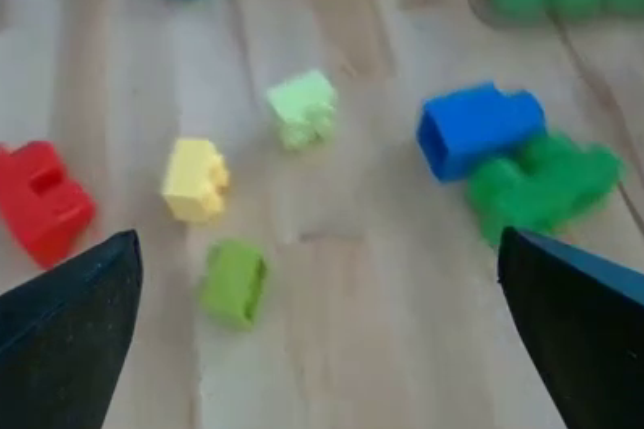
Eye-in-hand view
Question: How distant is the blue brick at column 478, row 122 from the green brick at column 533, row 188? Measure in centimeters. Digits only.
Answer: 4.2

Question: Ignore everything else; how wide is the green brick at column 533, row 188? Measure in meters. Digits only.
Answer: 0.041

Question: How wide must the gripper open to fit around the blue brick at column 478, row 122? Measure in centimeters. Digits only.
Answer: 3.7

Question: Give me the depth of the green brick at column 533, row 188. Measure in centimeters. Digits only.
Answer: 23.8

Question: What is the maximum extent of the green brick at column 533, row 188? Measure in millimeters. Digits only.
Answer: 66

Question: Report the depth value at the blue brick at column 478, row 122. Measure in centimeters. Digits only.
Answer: 25.7

